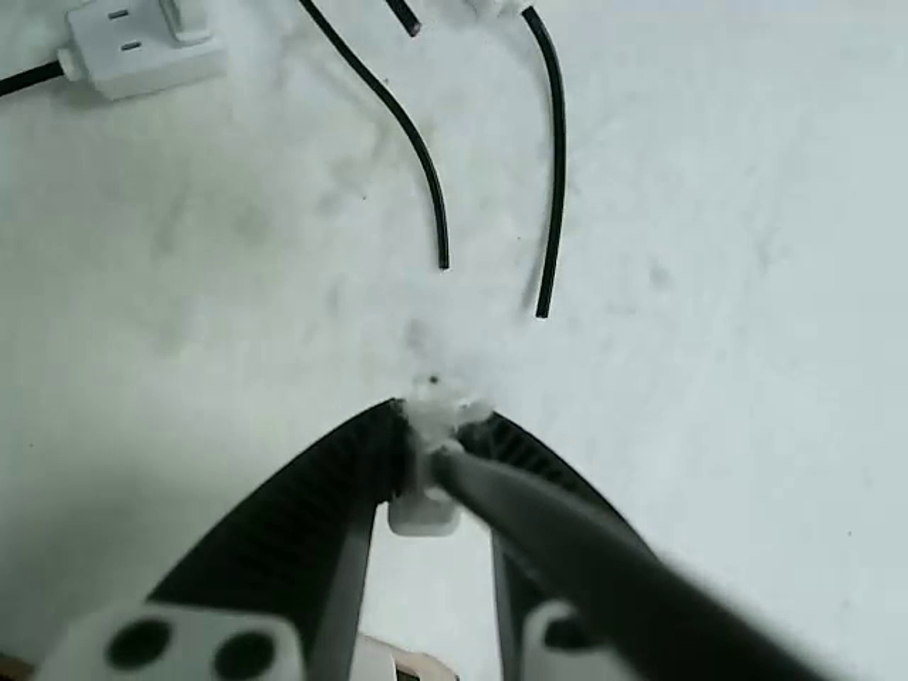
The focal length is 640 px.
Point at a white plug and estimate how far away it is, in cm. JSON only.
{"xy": [131, 48], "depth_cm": 24.2}
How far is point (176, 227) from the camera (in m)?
0.248
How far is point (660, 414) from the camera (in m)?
0.271
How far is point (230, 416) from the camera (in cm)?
24.6
